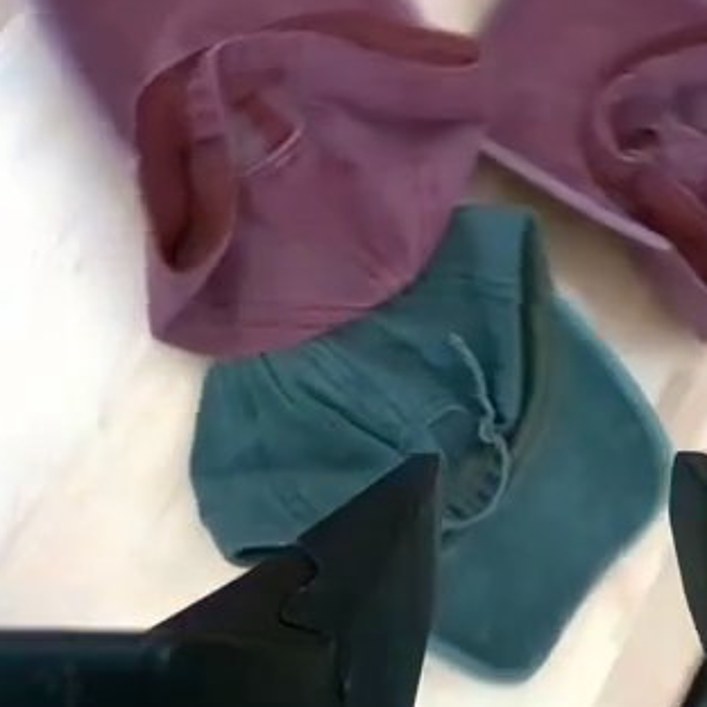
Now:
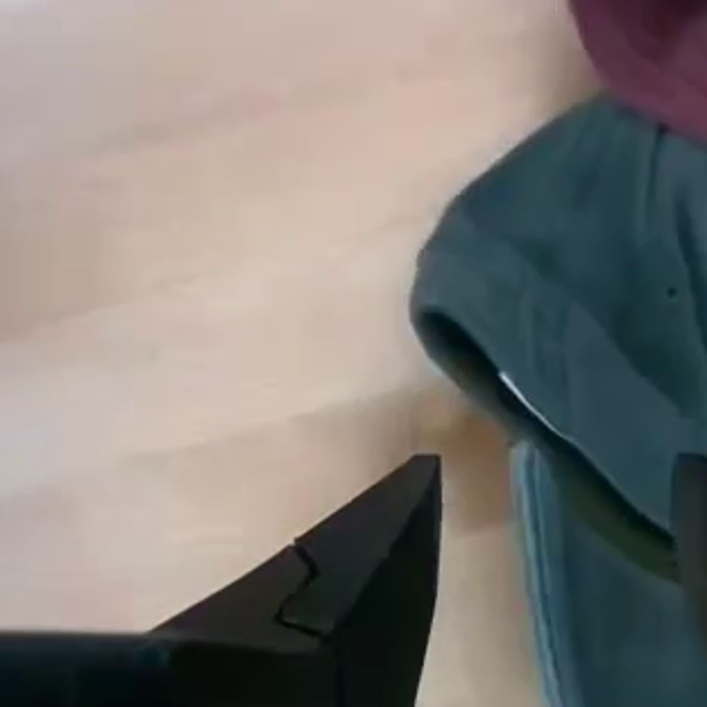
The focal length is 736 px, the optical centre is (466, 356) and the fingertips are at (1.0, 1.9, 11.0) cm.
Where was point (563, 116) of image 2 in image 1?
[206, 385]
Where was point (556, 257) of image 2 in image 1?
[264, 450]
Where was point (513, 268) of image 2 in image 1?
[249, 483]
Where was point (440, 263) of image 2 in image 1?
[219, 521]
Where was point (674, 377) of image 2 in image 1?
[366, 461]
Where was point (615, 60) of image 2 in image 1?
[208, 340]
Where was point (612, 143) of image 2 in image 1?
[244, 377]
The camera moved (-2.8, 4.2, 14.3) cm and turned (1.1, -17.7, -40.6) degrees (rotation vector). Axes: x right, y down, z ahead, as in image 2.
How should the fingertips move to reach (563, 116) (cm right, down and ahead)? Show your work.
In image 1: (206, 385)
Lens distortion: small
Without the rotation = (206, 385) rotated by (-1.1, 17.7, 40.6) degrees = (462, 305)
Disparity in y = 305 - 116 = 189 px
Pixels from centre = 305 - 356 = -51 px
Depth = (focal length * move down - pixels from centre * move ahead) / disparity = (736 * 4.2 - (-51) * 14.3) / 189 = (3091.2 - (-729.3)) / 189 = 3820.5 / 189 = 20.2 cm
Right of the camera = (x - centre x) * depth / focal length = (563 - 466) * 20.2 / 736 = 2.7 cm
Down from the camera = (y - centre y) * depth / focal length = (116 - 356) * 20.2 / 736 = -6.6 cm
From the fingertips = (right, down, depth) - fingertips = (2.7, -6.6, 20.2) - (1.0, 1.9, 11.0) = (1.7, -8.5, 9.2) cm
Between the fingers? no
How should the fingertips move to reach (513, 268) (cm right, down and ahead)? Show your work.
In image 1: (249, 483)
Lens distortion: small
Without the rotation = (249, 483) rotated by (-1.1, 17.7, 40.6) degrees = (431, 401)
Disparity in y = 401 - 268 = 133 px
Pixels from centre = 401 - 356 = 45 px
Depth = (focal length * move down - pixels from centre * move ahead) / disparity = (736 * 4.2 - 45 * 14.3) / 133 = (3091.2 - 643.5) / 133 = 2447.7 / 133 = 18.4 cm
Right of the camera = (x - centre x) * depth / focal length = (513 - 466) * 18.4 / 736 = 1.2 cm
Down from the camera = (y - centre y) * depth / focal length = (268 - 356) * 18.4 / 736 = -2.2 cm
From the fingertips = (right, down, depth) - fingertips = (1.2, -2.2, 18.4) - (1.0, 1.9, 11.0) = (0.2, -4.1, 7.4) cm
Between the fingers? no
